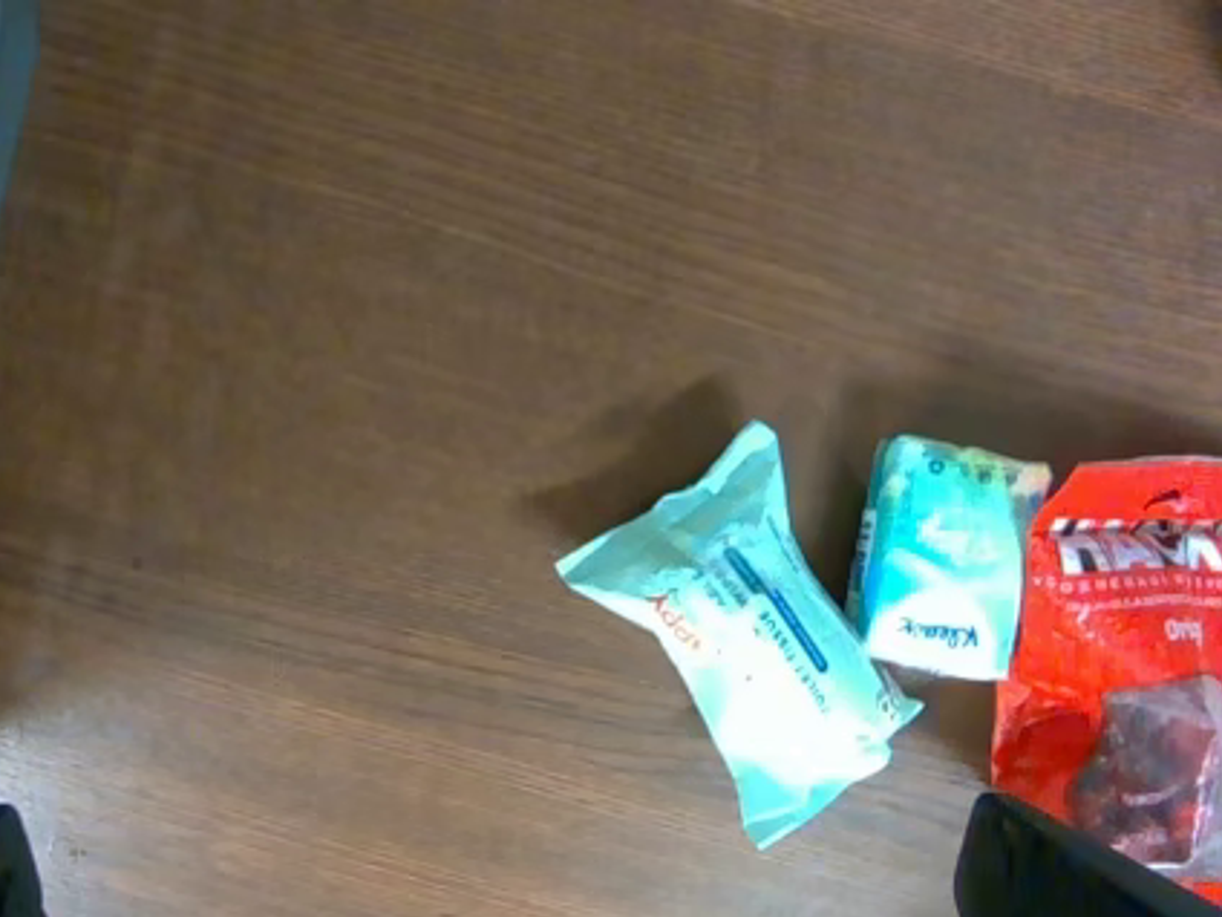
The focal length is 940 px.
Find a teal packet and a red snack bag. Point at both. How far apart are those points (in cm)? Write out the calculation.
Teal packet: pixel (696, 572), depth ≈ 30.3 cm
Red snack bag: pixel (1139, 690), depth ≈ 30.5 cm
Offset in the image plane ≈ 15.2 cm
Depth offset = 30.5 - 30.3 = 0.2 cm
Distance = √(offset in the image plane² + depth offset²) = √(15.2² + 0.2²) = 15.2 cm
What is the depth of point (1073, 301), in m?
0.330
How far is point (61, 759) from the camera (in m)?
0.360
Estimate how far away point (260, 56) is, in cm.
33.1
